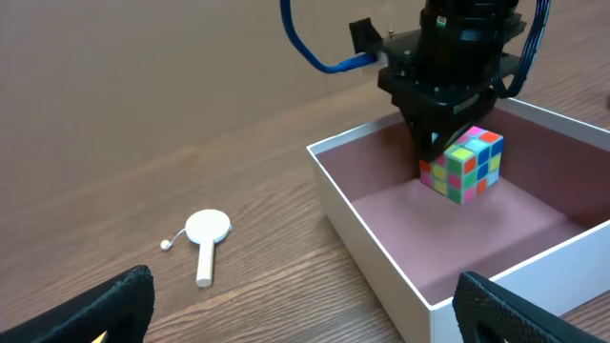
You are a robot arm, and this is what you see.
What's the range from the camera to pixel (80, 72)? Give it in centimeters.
48.1cm
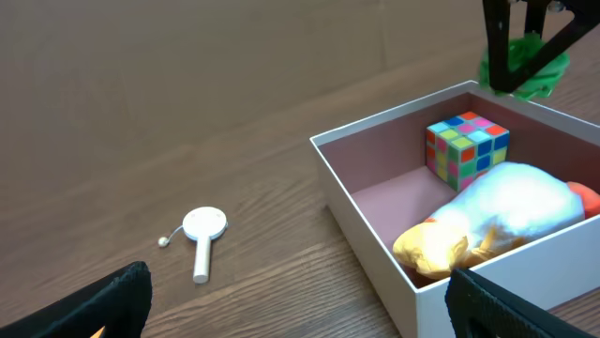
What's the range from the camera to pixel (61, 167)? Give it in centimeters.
54.4cm
